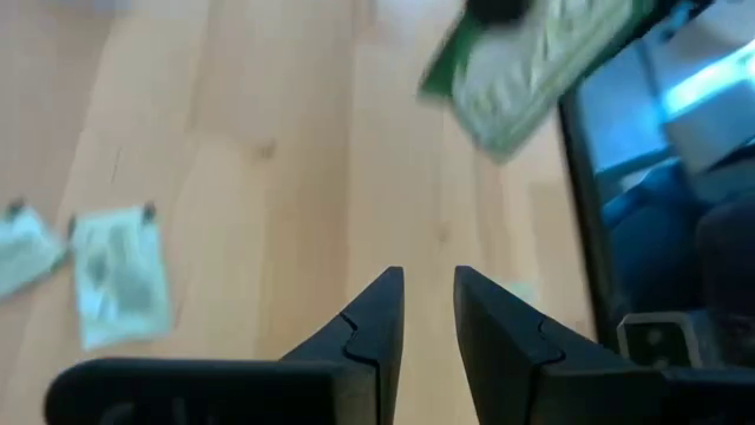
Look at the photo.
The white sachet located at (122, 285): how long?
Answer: Around 61 mm
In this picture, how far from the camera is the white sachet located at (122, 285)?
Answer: Around 176 mm
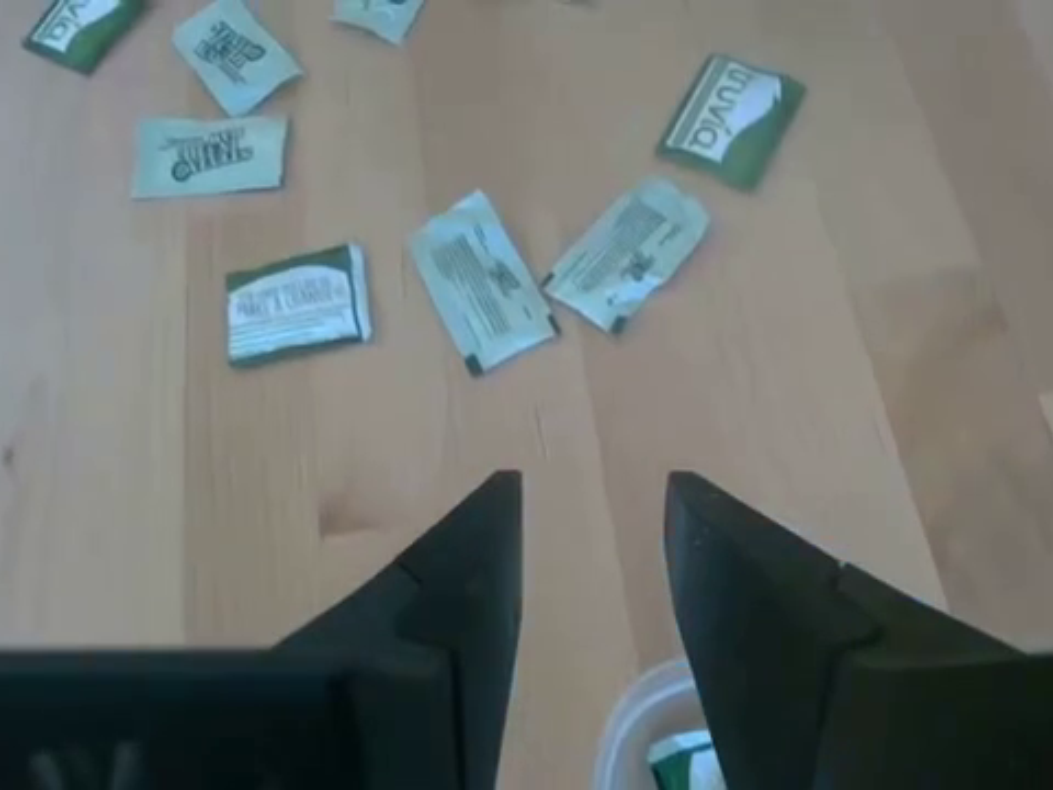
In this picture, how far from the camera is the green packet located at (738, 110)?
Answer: Around 268 mm
